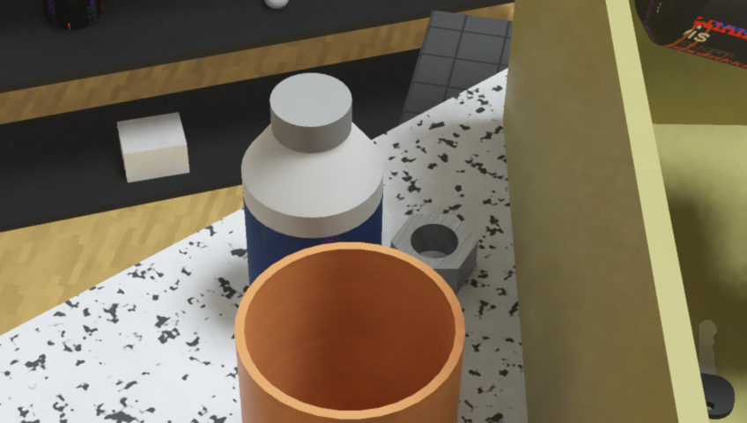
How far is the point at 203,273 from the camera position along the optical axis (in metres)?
0.618

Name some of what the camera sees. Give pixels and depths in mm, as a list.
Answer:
- nut (442, 241): 623 mm

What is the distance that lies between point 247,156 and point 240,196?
4.166 feet

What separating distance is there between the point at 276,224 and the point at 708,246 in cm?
20.3

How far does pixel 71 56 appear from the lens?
165.0cm

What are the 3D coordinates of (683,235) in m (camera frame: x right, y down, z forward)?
(0.136, 0.011, 0.634)

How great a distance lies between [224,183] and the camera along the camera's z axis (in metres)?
1.819

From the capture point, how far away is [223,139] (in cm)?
187.2

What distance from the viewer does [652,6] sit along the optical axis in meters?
0.519

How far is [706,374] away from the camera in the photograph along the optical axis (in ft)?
1.887

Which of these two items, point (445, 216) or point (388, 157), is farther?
point (388, 157)

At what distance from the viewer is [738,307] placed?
0.604 metres

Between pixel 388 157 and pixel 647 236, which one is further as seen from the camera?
pixel 388 157

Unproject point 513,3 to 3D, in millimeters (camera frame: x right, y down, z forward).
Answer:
(203, -302, 2103)

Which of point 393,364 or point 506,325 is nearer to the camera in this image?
point 393,364

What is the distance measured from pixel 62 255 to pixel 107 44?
265 mm

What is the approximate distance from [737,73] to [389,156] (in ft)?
0.539

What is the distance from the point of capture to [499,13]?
2086mm
